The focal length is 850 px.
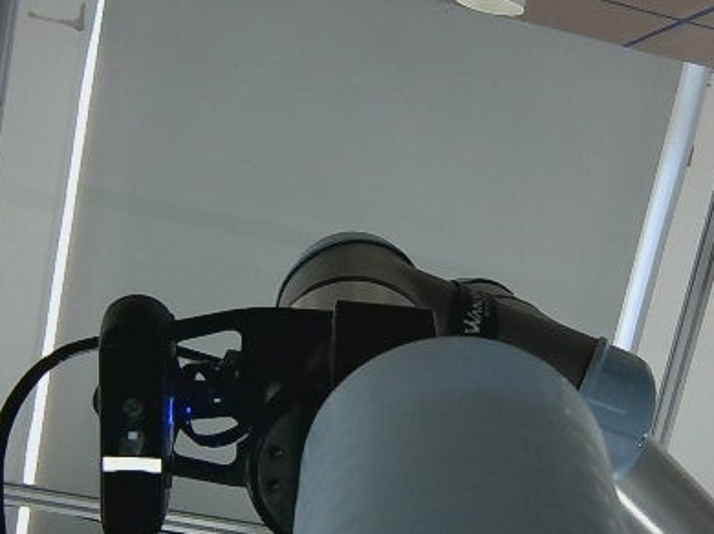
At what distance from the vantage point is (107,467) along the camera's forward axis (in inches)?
11.63

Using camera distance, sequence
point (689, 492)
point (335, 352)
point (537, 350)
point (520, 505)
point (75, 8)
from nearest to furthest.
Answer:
point (520, 505)
point (335, 352)
point (537, 350)
point (689, 492)
point (75, 8)

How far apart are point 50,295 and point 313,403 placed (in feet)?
8.04

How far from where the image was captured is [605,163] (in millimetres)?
2540

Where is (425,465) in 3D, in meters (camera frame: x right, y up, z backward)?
(0.012, -0.035, -0.146)

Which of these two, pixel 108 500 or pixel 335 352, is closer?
pixel 335 352

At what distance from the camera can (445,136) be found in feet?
8.26

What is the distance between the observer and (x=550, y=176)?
2543mm

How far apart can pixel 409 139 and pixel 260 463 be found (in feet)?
7.50

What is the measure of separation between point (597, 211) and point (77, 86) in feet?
5.09

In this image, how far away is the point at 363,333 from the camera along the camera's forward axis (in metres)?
0.22

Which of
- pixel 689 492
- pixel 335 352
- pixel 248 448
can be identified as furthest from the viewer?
pixel 689 492

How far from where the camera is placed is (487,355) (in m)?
0.17

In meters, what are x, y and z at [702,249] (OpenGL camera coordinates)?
(0.576, 0.030, -1.398)

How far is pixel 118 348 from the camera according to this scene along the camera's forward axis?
0.28m

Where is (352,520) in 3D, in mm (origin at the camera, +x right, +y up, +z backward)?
(-1, -44, -145)

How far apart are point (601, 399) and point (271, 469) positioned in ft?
0.64

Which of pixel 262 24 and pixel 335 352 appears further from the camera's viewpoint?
pixel 262 24

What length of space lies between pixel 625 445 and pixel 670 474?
0.534 ft

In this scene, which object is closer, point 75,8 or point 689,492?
point 689,492

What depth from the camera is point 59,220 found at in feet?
8.31

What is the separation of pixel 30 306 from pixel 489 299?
7.620 ft

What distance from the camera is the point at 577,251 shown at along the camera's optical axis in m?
2.58
